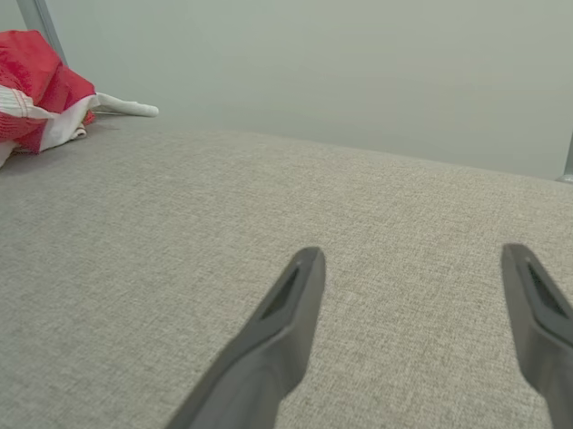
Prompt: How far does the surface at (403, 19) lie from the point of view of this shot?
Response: Approximately 58.4 centimeters

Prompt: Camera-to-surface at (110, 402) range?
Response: Approximately 18.3 centimeters

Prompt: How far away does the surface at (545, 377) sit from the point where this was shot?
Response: Approximately 7.2 centimeters

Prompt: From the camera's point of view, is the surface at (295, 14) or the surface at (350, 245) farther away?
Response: The surface at (295, 14)

